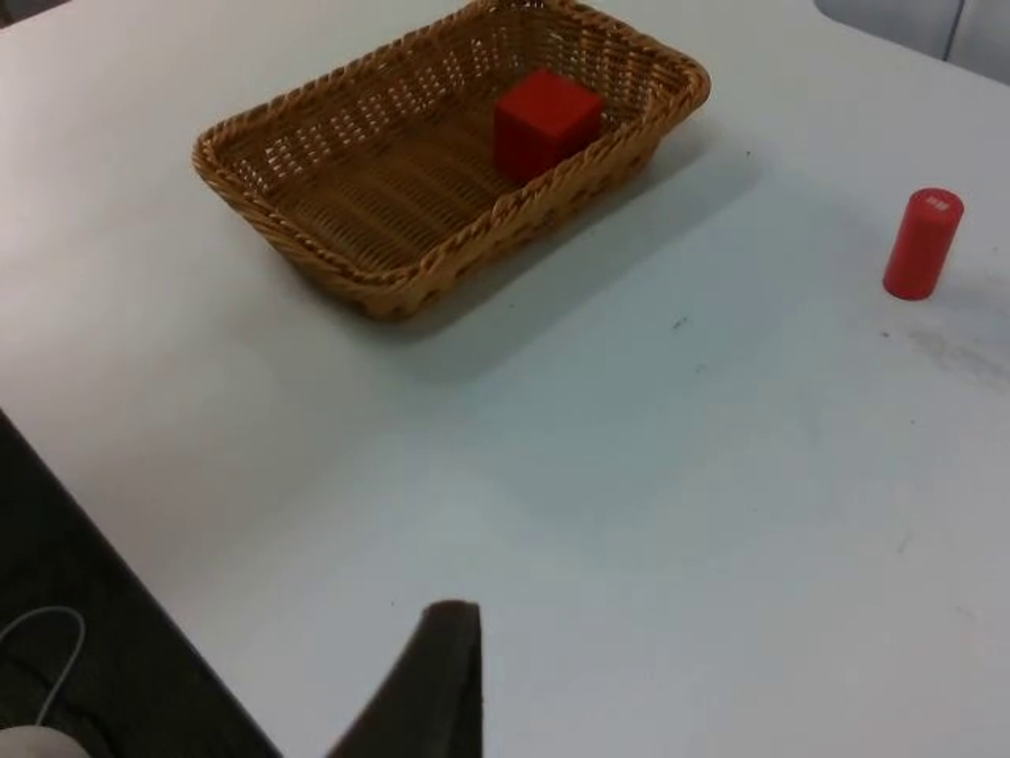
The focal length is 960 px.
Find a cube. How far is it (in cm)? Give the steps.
Pixel: (545, 120)
Opposite edges: (495, 153), (589, 90)
Span in pixels = sqrt((589 - 495)^2 + (153 - 90)^2) = 113 px
Physical span: about 7.0 cm
Distance from the camera = focal length * physical span / span in pixels = 960 * 7.0 / 113 = 59.5 cm
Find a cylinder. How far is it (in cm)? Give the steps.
Pixel: (923, 243)
Opposite edges: (905, 298), (941, 189)
Span in pixels = sqrt((941 - 905)^2 + (298 - 189)^2) = 115 px
Physical span: about 6.4 cm
Distance from the camera = focal length * physical span / span in pixels = 960 * 6.4 / 115 = 53.4 cm
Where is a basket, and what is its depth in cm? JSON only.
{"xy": [365, 285], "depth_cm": 50.6}
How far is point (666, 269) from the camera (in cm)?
59.0
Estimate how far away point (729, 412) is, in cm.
51.2
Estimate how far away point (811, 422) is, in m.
0.51
